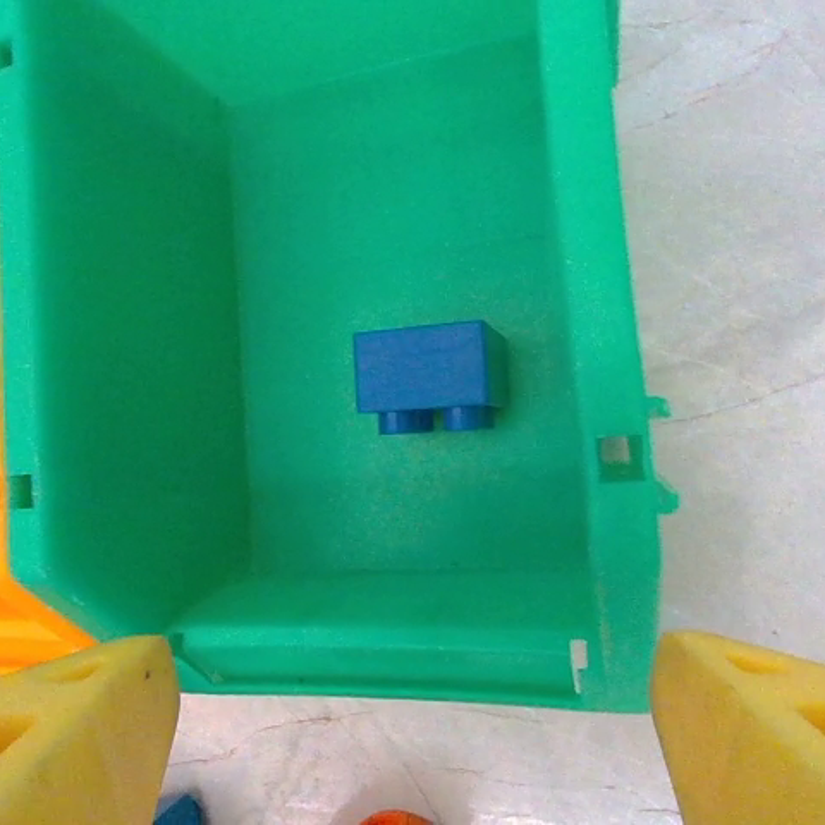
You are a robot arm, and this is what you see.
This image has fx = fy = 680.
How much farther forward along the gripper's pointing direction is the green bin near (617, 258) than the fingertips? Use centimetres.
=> Estimated 3.3 cm.
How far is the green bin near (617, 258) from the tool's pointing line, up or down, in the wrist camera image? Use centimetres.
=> That's 4.9 cm up, gripper frame.
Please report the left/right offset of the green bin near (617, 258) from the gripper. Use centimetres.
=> Something like 3.1 cm right.
